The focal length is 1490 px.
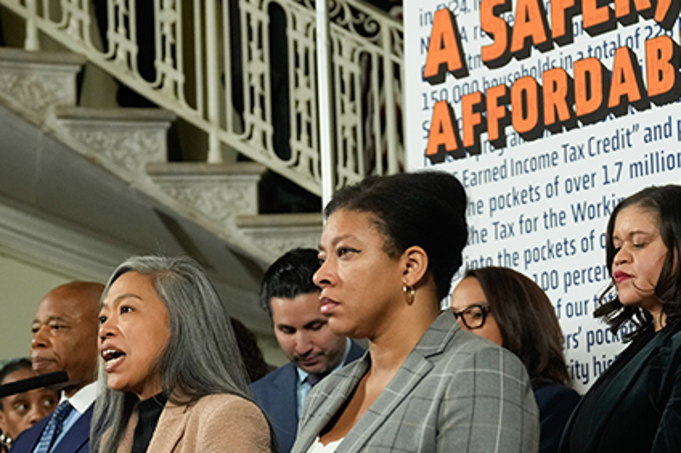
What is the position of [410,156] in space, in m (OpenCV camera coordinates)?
(0.18, -0.18, 3.83)

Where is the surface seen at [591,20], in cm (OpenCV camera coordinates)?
(57, -47, 340)

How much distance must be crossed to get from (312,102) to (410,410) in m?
4.30

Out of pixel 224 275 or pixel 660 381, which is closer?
pixel 660 381

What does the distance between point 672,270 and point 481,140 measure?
107cm

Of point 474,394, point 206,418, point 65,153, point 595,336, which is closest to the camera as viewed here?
point 474,394

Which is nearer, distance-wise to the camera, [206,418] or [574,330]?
[206,418]

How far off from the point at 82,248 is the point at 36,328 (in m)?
3.32

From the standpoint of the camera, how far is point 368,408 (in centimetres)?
214

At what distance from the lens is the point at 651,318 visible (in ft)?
8.96

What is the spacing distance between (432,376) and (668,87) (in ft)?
4.53

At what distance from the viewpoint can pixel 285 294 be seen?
142 inches

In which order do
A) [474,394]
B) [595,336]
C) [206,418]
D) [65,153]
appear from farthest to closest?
[65,153] > [595,336] > [206,418] > [474,394]

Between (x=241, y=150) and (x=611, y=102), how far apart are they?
117 inches

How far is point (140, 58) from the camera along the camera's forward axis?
23.4 feet

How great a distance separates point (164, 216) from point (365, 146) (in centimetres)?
89

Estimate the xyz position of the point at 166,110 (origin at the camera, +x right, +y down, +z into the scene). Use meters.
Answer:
(-0.73, -0.49, 6.28)

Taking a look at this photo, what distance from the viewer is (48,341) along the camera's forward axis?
331 cm

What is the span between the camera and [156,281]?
271 cm

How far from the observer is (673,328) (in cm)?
259

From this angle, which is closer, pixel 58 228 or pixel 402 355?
pixel 402 355

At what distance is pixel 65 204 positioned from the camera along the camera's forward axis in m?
6.44

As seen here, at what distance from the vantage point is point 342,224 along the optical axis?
87.7 inches
